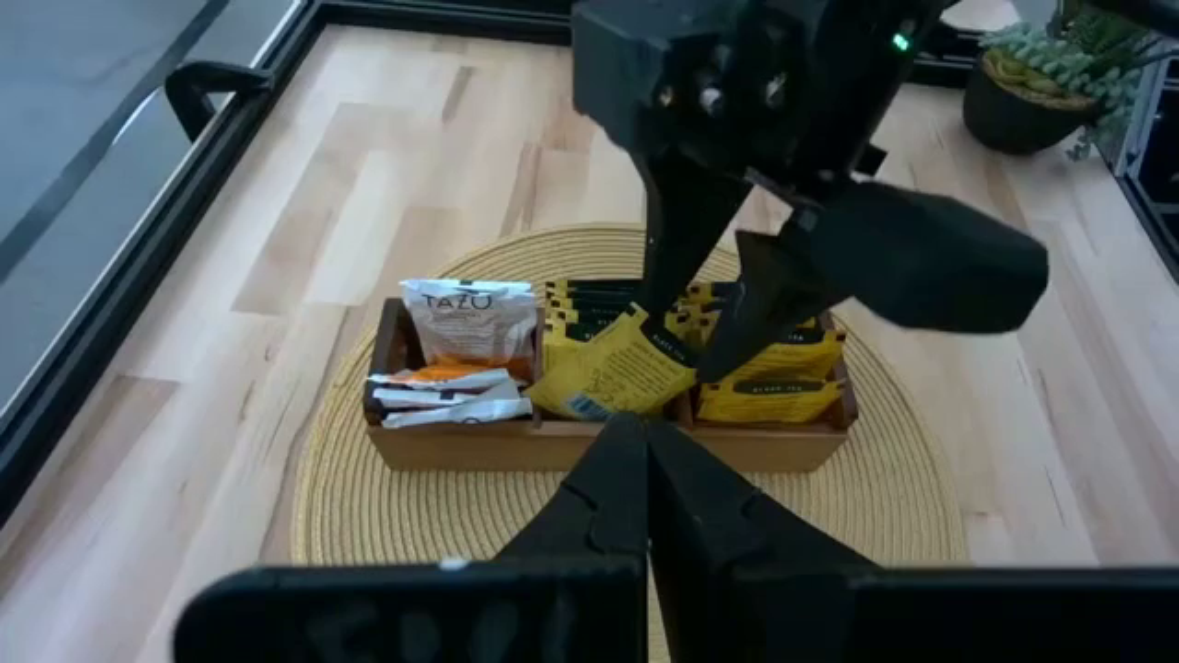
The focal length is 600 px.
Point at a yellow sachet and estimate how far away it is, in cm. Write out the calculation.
Position in the image: (739, 402)
Endpoints: (701, 399), (830, 403)
Size in the image = sqrt((830 - 701)^2 + (403 - 399)^2) = 129 px
Physical size: about 6.4 cm
Distance from the camera = focal length * physical size / size in the image = 600 * 6.4 / 129 = 29.8 cm
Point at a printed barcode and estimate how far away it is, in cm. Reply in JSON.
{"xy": [583, 406], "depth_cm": 30.4}
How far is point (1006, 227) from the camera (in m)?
0.162
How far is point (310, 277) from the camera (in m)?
0.401
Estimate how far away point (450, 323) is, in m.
0.312
